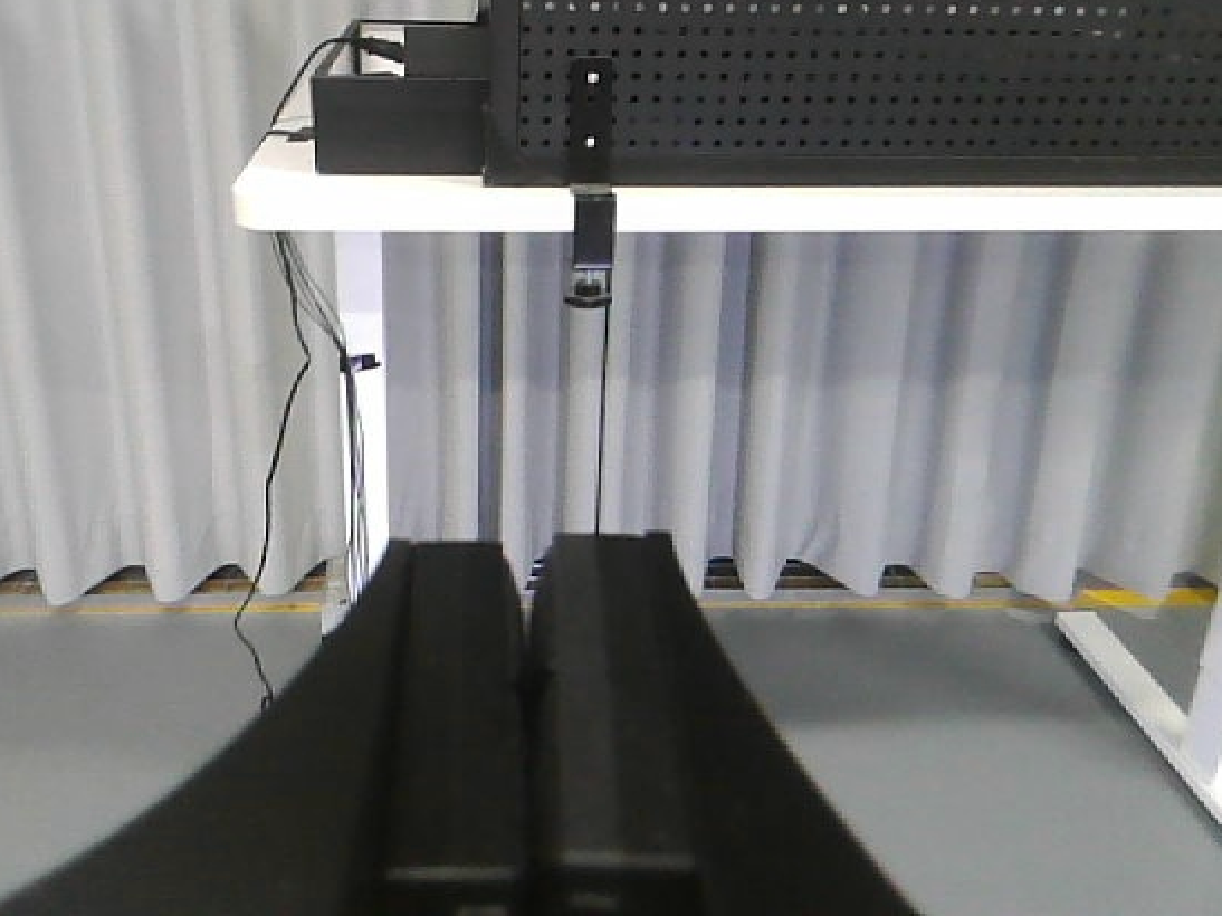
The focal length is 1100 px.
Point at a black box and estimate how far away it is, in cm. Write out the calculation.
Position in the image: (380, 121)
Edge pixels: (311, 97), (485, 97)
Span in pixels = 485 − 311 = 174 px
Actual span ≈ 12.8 cm
Distance = focal length × actual span ÷ span in pixels = 1100 × 12.8 ÷ 174 = 80.9 cm
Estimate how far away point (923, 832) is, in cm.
137.0
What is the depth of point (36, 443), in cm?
161.1
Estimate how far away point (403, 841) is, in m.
0.076
